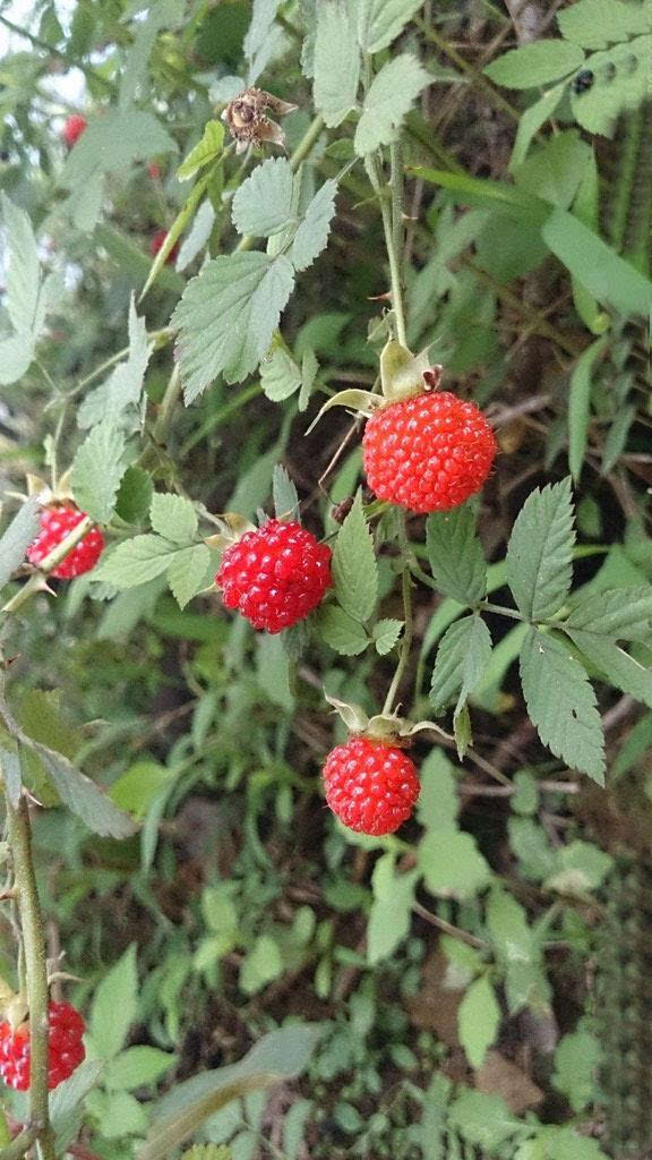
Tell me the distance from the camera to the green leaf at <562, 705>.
19.2 cm
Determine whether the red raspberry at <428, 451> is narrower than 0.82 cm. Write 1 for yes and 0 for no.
0
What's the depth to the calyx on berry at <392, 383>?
19.8 cm
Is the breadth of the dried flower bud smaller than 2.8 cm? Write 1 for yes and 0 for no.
1
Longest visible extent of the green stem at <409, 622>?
3.1 cm
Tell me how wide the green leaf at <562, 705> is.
1.0 cm
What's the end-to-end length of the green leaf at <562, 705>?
2.5 cm
